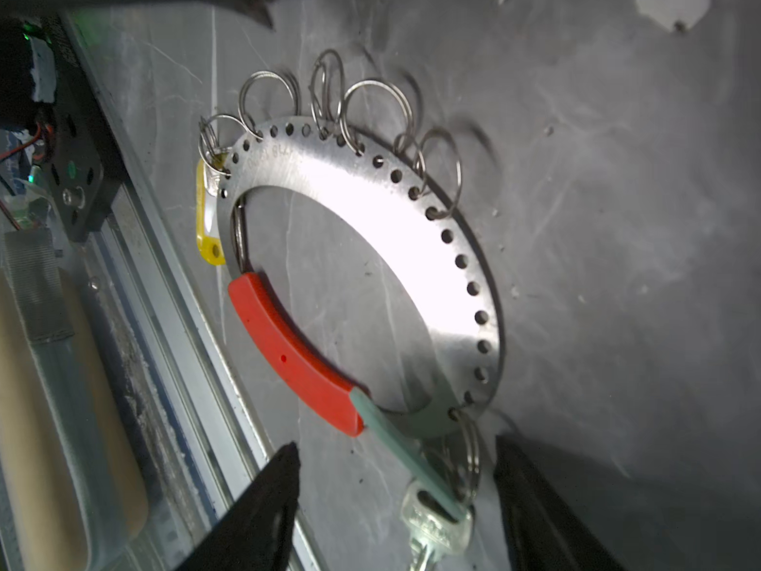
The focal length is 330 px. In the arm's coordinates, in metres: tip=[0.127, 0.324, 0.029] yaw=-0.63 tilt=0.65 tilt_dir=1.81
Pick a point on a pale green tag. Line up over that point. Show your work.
Pale green tag: at (407, 462)
Spot straight below the gripper: (407, 444)
Gap right in the image ≈ 0.001 m
Gap up in the image ≈ -0.004 m
Image right, in the arm's axes = (cos(yaw), sin(yaw)) = (cos(-0.63), sin(-0.63)) = (0.808, -0.589)
Image up, in the arm's axes = (-sin(yaw), cos(yaw)) = (0.589, 0.808)
Move = gap right × image right + gap up × image up = 0.001 × (0.808, -0.589) + (-0.004) × (0.589, 0.808) = (-0.002, -0.004) m
Target = tip + move = (0.127, 0.324) + (-0.002, -0.004) = (0.125, 0.320) m
Distance to move = √((-0.002)² + (-0.004)²) = 0.004 m
Already lined up (within 0.02 m)? 0.004 < 0.02, so yes
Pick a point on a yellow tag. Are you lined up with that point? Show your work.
Yellow tag: at (208, 220)
Spot straight below the gripper: (407, 444)
Gap right in the image ≈ -0.106 m
Gap up in the image ≈ 0.070 m
Image right, in the arm's axes = (cos(yaw), sin(yaw)) = (cos(-0.63), sin(-0.63)) = (0.808, -0.589)
Image up, in the arm's axes = (-sin(yaw), cos(yaw)) = (0.589, 0.808)
Move = gap right × image right + gap up × image up = -0.106 × (0.808, -0.589) + 0.070 × (0.589, 0.808) = (-0.044, 0.119) m
Target = tip + move = (0.127, 0.324) + (-0.044, 0.119) = (0.083, 0.443) m
Distance to move = √((-0.044)² + 0.119²) = 0.127 m
Lined up (within 0.02 m)? 0.127 ≥ 0.02, so no
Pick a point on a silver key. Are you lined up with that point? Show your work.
Silver key: at (433, 527)
Spot straight below the gripper: (407, 444)
Gap right in the image ≈ 0.005 m
Gap up in the image ≈ -0.031 m
Image right, in the arm's axes = (cos(yaw), sin(yaw)) = (cos(-0.63), sin(-0.63)) = (0.808, -0.589)
Image up, in the arm's axes = (-sin(yaw), cos(yaw)) = (0.589, 0.808)
Move = gap right × image right + gap up × image up = 0.005 × (0.808, -0.589) + (-0.031) × (0.589, 0.808) = (-0.014, -0.028) m
Target = tip + move = (0.127, 0.324) + (-0.014, -0.028) = (0.113, 0.296) m
Distance to move = √((-0.014)² + (-0.028)²) = 0.031 m
Lined up (within 0.02 m)? 0.031 ≥ 0.02, so no
